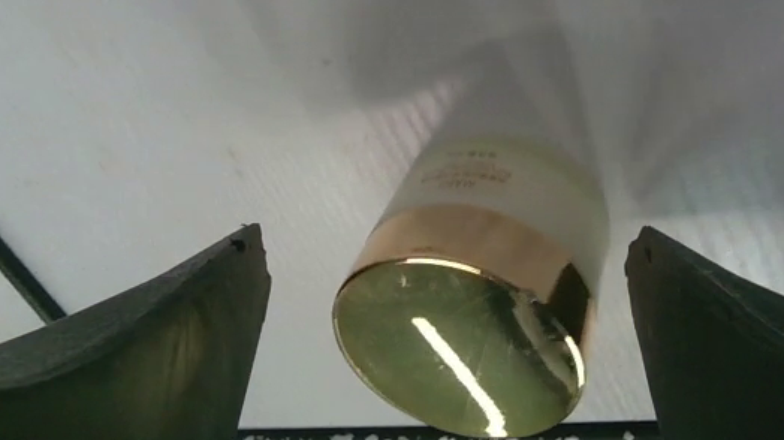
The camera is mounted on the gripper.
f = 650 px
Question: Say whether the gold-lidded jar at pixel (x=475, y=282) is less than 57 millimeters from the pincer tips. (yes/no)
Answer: yes

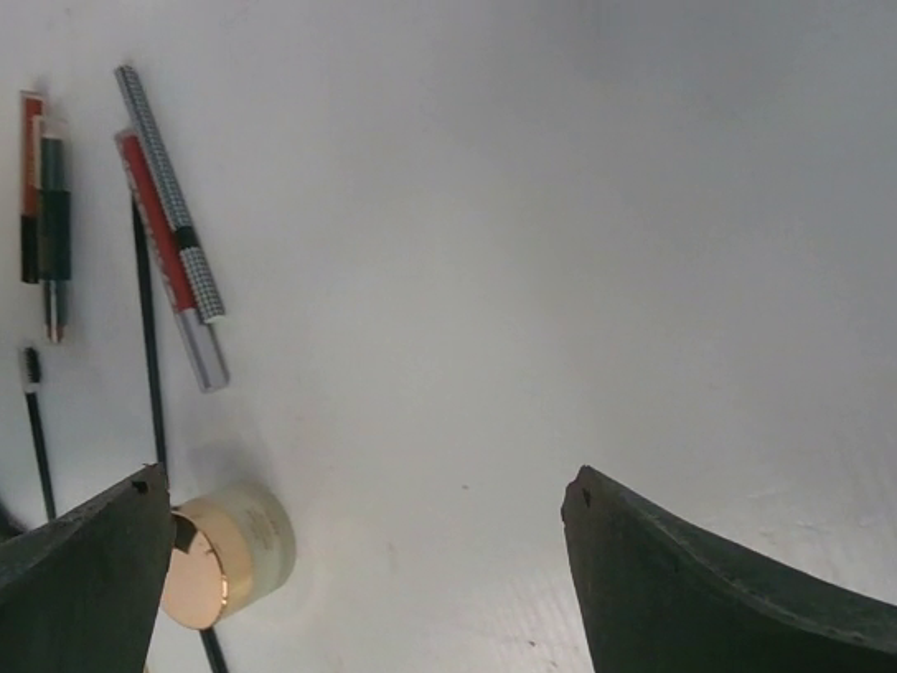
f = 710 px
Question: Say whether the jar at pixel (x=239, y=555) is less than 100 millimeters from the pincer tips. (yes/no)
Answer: no

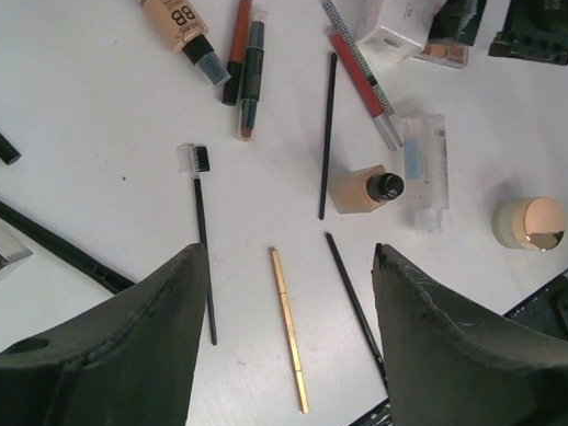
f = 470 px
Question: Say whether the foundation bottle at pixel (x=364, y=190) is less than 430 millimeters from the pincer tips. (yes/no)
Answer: yes

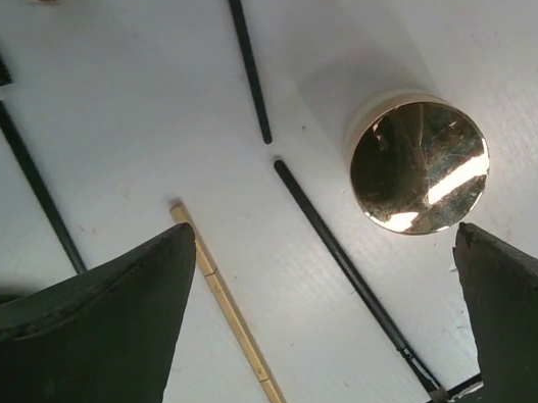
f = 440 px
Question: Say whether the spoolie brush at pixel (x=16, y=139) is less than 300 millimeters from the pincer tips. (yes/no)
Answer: yes

